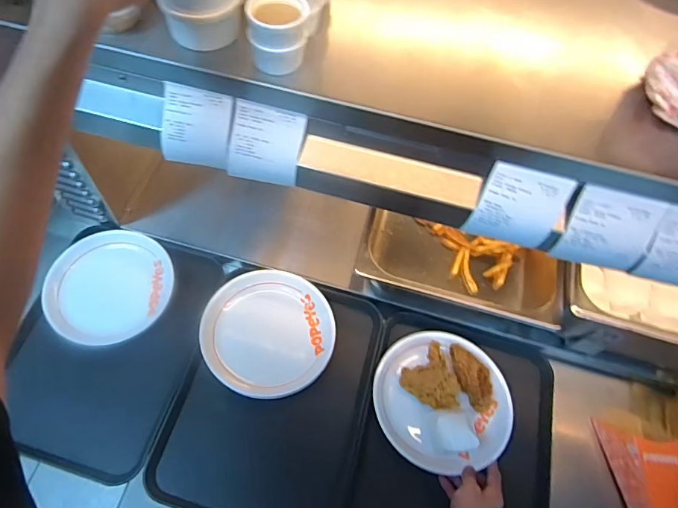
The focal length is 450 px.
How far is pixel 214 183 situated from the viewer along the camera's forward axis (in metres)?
0.855

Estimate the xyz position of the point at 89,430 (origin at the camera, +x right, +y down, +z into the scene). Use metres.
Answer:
(-0.398, 0.281, 0.675)

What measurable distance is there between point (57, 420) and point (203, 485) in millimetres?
248

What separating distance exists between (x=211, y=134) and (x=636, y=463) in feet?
2.557

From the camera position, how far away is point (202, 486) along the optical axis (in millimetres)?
659

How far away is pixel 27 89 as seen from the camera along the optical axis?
0.931 feet

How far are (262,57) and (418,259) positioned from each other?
0.499m

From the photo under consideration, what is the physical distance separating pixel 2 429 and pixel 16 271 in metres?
0.107

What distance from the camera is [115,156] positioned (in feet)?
2.481

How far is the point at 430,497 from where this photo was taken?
666 millimetres

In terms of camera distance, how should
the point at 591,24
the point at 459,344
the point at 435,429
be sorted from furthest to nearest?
1. the point at 459,344
2. the point at 435,429
3. the point at 591,24

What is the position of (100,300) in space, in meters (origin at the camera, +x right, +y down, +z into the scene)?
(-0.417, 0.081, 0.749)

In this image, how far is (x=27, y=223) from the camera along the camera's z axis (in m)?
0.300

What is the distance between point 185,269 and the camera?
2.669 feet

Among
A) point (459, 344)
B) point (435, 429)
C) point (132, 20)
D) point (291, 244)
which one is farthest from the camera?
point (291, 244)

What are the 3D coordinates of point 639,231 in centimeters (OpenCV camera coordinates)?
(29.6, -2.2, 47.8)

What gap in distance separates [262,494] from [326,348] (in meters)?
0.239

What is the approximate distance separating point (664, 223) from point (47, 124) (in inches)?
21.61

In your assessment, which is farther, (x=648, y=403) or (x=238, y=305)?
(x=648, y=403)

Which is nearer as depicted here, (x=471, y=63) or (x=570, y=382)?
(x=471, y=63)

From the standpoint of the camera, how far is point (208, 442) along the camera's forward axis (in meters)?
0.676

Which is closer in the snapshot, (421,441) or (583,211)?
(583,211)

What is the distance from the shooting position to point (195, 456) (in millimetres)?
670
